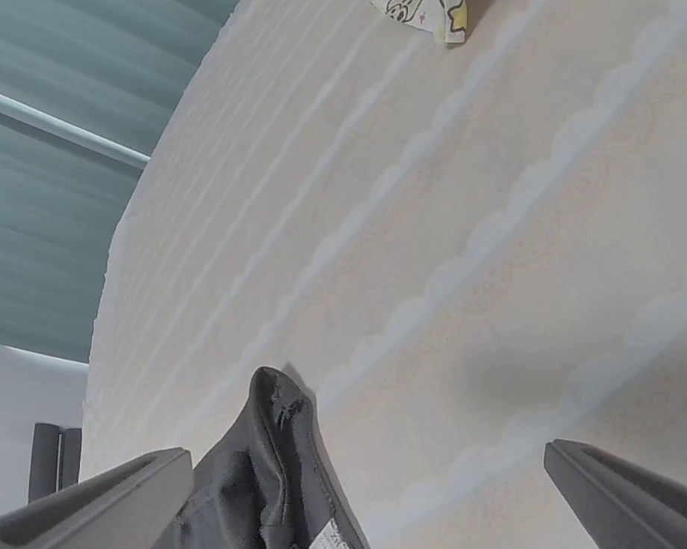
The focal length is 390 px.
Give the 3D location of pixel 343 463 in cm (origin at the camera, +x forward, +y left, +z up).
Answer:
(19.4, 0.1, -10.0)

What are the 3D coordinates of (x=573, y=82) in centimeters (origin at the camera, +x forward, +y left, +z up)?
(14.6, -10.4, 8.6)

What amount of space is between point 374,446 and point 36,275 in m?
2.252

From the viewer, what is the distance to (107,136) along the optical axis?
1.423 meters

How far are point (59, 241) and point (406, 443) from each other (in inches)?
81.91

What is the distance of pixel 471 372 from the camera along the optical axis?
15.4 centimetres

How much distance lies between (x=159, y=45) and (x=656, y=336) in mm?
1656

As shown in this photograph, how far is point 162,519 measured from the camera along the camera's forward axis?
0.262 ft

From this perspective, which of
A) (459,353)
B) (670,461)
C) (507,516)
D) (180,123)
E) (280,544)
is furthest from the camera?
(180,123)

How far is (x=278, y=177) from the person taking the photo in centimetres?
34.6

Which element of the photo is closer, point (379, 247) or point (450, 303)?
point (450, 303)

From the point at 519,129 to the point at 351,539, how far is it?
0.214 meters

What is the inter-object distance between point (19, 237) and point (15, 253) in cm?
10.5

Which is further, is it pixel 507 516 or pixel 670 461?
pixel 507 516

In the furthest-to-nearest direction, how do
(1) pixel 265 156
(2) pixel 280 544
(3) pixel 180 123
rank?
(3) pixel 180 123 > (1) pixel 265 156 > (2) pixel 280 544

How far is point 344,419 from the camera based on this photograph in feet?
0.665

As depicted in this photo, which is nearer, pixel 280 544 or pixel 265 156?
pixel 280 544

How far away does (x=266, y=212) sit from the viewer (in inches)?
13.53

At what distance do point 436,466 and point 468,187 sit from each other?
0.422 feet

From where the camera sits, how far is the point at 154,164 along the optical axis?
3.633 feet

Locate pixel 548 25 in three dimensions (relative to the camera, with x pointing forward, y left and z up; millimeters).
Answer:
(162, -105, 128)

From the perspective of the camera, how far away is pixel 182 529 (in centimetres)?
26.7

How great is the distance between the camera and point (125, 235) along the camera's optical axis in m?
1.146
